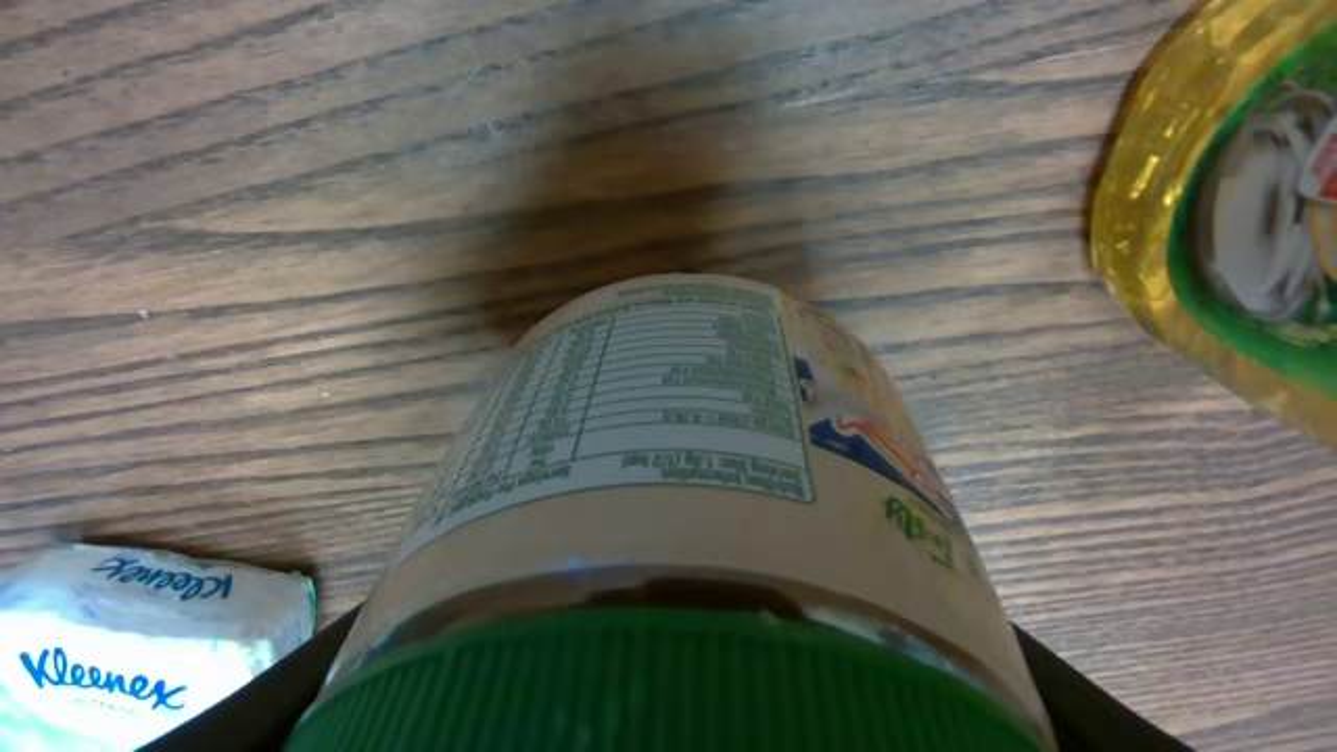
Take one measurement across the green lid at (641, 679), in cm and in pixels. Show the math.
Physical span ≈ 4.9 cm
Opposite edges: (349, 679), (959, 679)
Span in the image = 959 - 349 = 610 px
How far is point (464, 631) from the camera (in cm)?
5.1
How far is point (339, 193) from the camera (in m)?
0.114
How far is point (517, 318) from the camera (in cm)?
12.4
